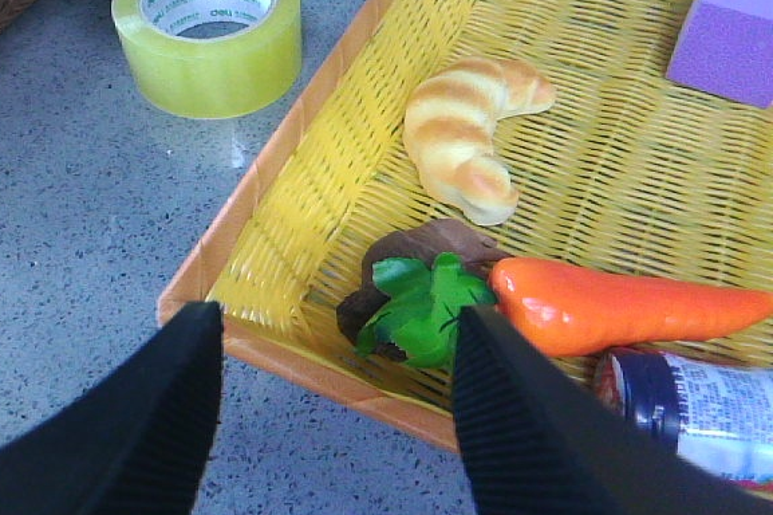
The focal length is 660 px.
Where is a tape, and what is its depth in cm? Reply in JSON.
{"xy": [204, 61], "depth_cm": 36.7}
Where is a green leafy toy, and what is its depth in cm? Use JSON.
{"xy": [418, 307], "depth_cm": 24.7}
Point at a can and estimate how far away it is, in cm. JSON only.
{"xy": [693, 409], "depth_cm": 23.9}
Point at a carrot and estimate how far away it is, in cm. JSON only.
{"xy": [612, 305], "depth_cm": 27.2}
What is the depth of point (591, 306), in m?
0.27
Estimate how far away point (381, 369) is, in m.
0.28
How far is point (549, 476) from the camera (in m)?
0.07
